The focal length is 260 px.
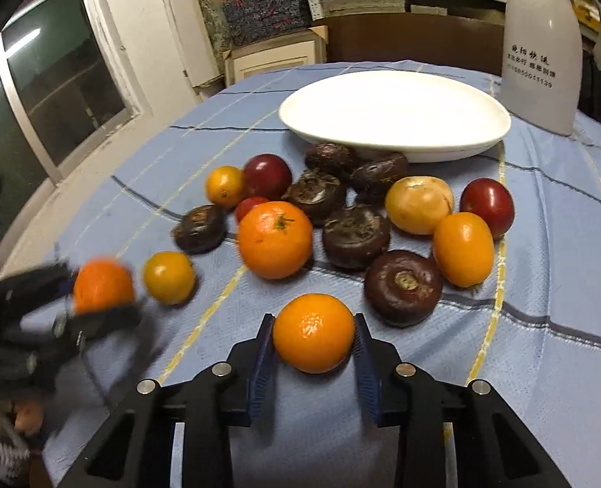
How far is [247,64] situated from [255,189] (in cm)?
139.1

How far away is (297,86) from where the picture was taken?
443 millimetres

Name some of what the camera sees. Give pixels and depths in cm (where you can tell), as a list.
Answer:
- blue checked cloth (544, 306)
- white plate (397, 109): 27.1 cm

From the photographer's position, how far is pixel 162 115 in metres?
1.122

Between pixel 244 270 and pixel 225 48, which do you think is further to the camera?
pixel 225 48

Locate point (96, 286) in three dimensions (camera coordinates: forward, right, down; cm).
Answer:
(10.7, -11.2, 2.1)

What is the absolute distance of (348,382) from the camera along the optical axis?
0.356 feet

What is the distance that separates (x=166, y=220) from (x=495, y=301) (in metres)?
0.281

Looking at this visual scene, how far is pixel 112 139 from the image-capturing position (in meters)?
0.972

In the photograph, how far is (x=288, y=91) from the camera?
427 mm

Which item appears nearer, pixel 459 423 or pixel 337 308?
pixel 459 423

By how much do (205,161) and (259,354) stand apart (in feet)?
0.924

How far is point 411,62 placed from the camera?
455mm

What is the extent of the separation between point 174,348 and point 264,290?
7.2cm

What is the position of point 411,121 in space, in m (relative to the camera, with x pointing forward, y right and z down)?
(0.245, 0.121, -0.138)

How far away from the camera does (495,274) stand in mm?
120

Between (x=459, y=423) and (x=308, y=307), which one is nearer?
(x=459, y=423)

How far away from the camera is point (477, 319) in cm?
10.7
